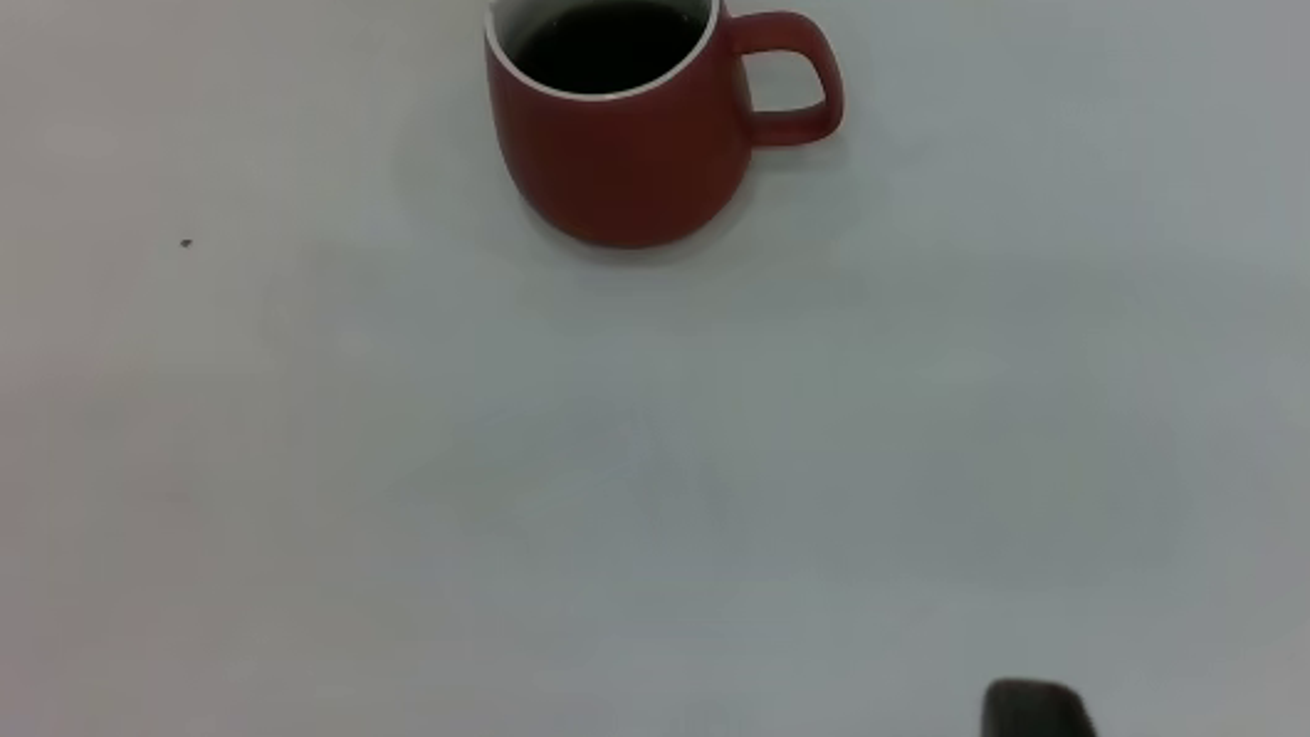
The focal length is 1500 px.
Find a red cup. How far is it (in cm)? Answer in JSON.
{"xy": [621, 137], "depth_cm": 50.7}
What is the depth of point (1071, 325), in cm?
55.6
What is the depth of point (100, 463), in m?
0.534
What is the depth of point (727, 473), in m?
0.528
